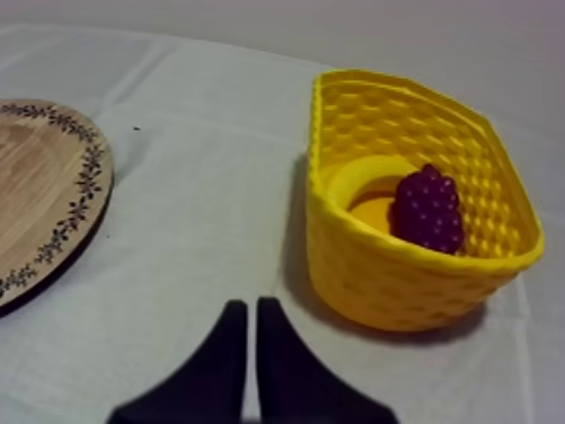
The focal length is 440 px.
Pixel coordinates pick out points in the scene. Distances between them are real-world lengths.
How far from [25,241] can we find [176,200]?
0.451 feet

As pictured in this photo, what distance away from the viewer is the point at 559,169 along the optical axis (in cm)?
55.6

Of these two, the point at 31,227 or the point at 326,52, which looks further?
the point at 326,52

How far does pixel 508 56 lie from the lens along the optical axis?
1.899 ft

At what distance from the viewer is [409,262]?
246mm

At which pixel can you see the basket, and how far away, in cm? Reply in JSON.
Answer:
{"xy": [421, 282], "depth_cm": 25.9}

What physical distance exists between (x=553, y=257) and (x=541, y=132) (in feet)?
1.018

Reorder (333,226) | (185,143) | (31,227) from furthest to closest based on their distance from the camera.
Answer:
(185,143) → (31,227) → (333,226)

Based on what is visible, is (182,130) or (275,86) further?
(275,86)

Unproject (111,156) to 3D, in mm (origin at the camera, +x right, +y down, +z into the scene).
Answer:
(-160, -52, 386)

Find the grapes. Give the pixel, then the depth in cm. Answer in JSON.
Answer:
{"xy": [426, 208], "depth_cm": 36.4}

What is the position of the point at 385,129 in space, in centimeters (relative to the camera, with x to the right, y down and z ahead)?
(10.1, -8.1, 41.8)

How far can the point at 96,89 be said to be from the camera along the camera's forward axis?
0.484 meters

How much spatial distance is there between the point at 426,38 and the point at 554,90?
23.8 centimetres

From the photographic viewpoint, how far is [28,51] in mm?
534

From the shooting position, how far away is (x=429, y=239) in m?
0.349

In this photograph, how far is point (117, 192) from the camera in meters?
0.374

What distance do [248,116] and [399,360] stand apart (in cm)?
31.1

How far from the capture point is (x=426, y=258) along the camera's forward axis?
0.241 meters
